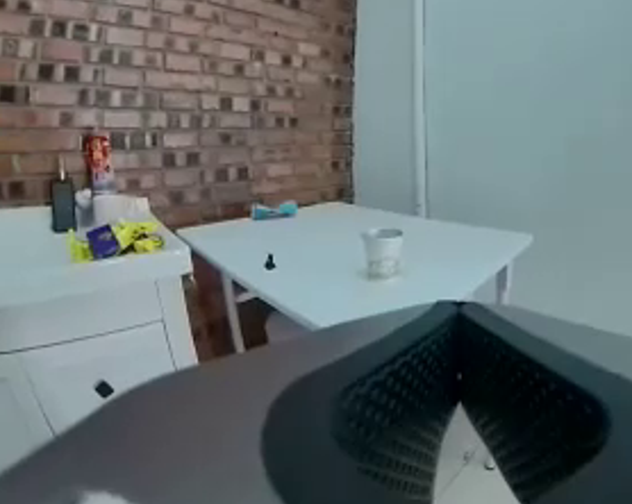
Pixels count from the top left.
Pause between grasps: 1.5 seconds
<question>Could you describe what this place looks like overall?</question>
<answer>It is an indoor corner where a brick wall meets a plain pale surface. A white table stands in the middle with a few small things on it, and a white cabinet to the left holds a cluster of colorful items. Part of a dark gripper fills the foreground.</answer>
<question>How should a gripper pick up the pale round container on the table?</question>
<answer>Gently by its sides, keeping it upright.</answer>
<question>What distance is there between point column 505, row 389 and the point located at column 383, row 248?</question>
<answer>~53.8 centimetres</answer>
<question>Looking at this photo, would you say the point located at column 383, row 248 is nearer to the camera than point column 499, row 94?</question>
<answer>yes</answer>
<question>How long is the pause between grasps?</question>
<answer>The pause between grasps is 1.5 seconds.</answer>
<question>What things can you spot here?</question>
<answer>Table, pale container, small black object, blue item, cabinet, yellow and purple packets, red can-like item, black handheld device, brick wall, gripper.</answer>
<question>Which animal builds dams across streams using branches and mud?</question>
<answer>Beavers build dams across streams using branches and mud.</answer>
